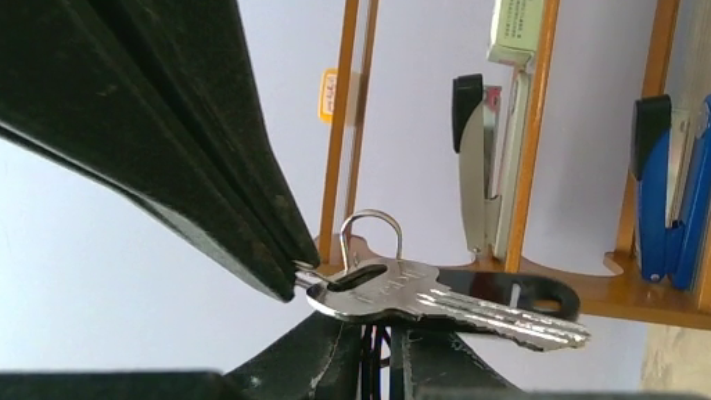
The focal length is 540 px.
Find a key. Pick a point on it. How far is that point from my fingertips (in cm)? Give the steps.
Where the fingertips would meet: pixel (383, 279), depth ≈ 14.8 cm
Key: pixel (388, 291), depth ≈ 11.0 cm
Forward = object depth − fingertip depth = 11.0 − 14.8 = -3.8 cm
Right of the fingertips ≈ 0.3 cm
Down from the fingertips ≈ -0.4 cm
Distance = √(forward² + right² + down²) = √((-3.8)² + 0.3² + (-0.4)²) = 3.8 cm
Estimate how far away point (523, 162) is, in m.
0.368
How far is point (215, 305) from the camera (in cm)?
57.8
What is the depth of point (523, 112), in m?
0.431
